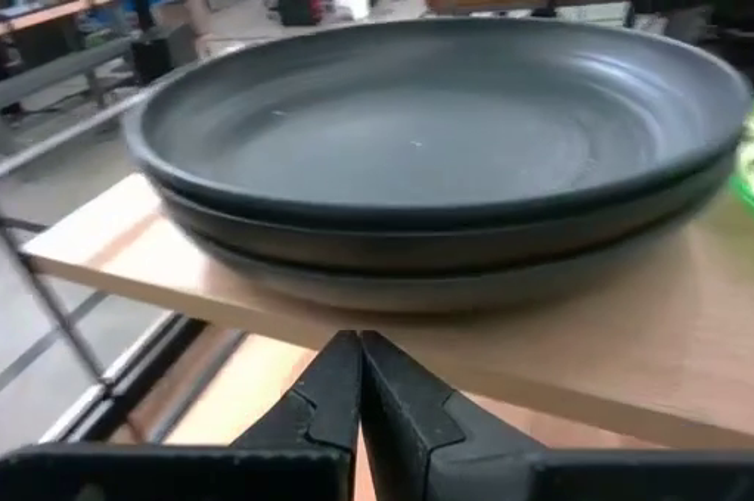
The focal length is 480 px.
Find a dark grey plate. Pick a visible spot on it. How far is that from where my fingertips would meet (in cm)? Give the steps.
Where the fingertips would meet: pixel (363, 353), depth ≈ 11.0 cm
Dark grey plate: pixel (436, 123), depth ≈ 20.4 cm
Ahead = object depth - fingertip depth = 20.4 - 11.0 = 9.4 cm
Right of the fingertips ≈ 4.0 cm
Down from the fingertips ≈ -8.2 cm
Straight-line distance = sqrt(ahead^2 + right^2 + down^2) = sqrt(9.4^2 + 4.0^2 + (-8.2)^2) = 13.1 cm
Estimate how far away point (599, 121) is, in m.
0.173
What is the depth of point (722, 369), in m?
0.109
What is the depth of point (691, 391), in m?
0.107
